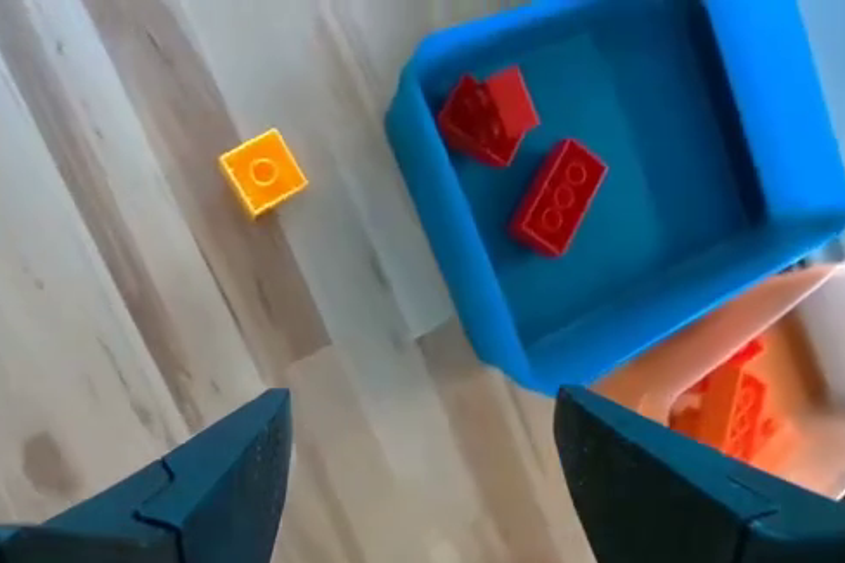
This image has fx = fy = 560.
Q1. If the blue bin @ (674, 80) were slid straight up to the top edge of the photo, would it still be in the right half?
A1. Yes.

Q2. Should an alarm that triggers when the red block @ (556, 205) is left of the gripper in the camera view stay silent?
A2. Yes.

Q3. After mirroring the image horizontally, which of the two has the smaller x coordinate, the red block @ (556, 205) or the orange brick @ (258, 165)?
A3. The red block.

Q4. Would you be wrong to say the blue bin @ (674, 80) is in neither the centre nor the right of the picture?
A4. Yes.

Q5. In the camera image, with column numbers increasing leftward, does the orange brick @ (258, 165) have a larger or smaller column number than the gripper?
A5. Larger.

